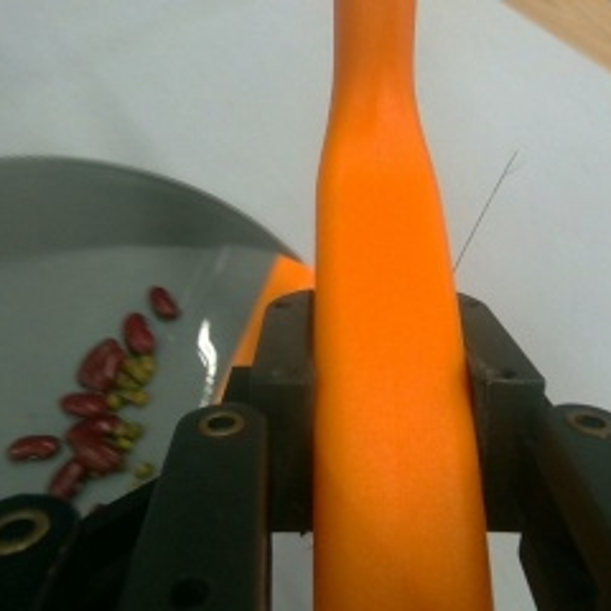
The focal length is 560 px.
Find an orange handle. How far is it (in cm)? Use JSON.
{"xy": [400, 510], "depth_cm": 7.1}
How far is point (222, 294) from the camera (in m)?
0.20
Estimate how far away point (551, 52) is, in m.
0.29
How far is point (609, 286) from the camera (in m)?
0.21
